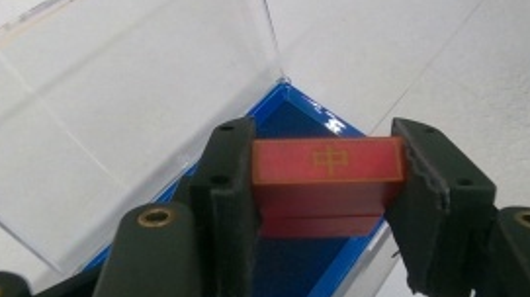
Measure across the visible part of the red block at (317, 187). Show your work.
Real span ≈ 2.8 cm
Opposite edges: (255, 188), (400, 186)
Span in the image = √((400 - 255)² + (188 - 186)²) = 145 px
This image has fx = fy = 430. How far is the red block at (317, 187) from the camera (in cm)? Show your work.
Depth = focal length × real span / span in the image = 430 × 2.8 / 145 = 8.3 cm
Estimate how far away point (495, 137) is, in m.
0.24
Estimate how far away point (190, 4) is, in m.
0.20
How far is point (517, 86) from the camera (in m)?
0.26
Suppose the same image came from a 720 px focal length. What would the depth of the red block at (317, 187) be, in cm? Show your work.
Depth = focal length × real span / span in the image = 720 × 2.8 / 145 = 13.9 cm
